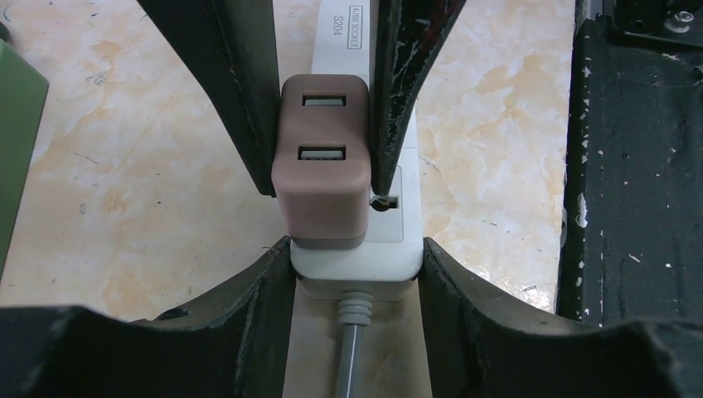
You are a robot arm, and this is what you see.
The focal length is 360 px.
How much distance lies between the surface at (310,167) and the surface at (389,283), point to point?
I'd say 5.6 cm.

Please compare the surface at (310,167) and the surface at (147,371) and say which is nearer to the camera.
The closer one is the surface at (147,371).

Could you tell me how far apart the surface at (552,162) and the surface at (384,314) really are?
My estimate is 11.6 cm.

